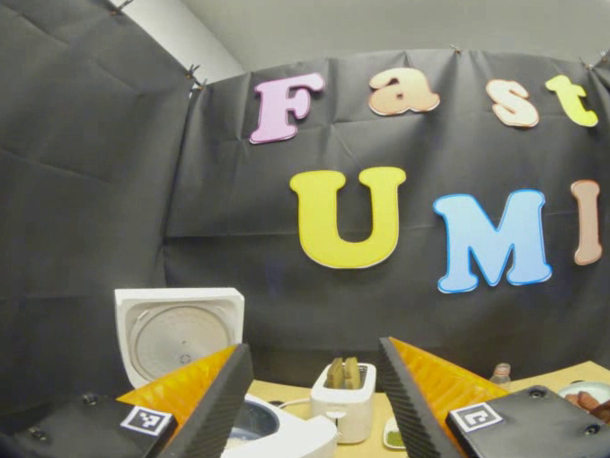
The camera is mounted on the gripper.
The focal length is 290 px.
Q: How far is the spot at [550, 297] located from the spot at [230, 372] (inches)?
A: 37.0 in.
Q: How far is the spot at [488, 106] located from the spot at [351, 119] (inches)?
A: 20.3 in.
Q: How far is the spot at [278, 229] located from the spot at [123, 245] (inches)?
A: 21.8 in.
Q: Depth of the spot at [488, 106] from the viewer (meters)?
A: 0.783 m.
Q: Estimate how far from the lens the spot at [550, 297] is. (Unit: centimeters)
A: 61.2 cm.
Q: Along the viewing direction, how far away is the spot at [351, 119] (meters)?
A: 0.933 m.
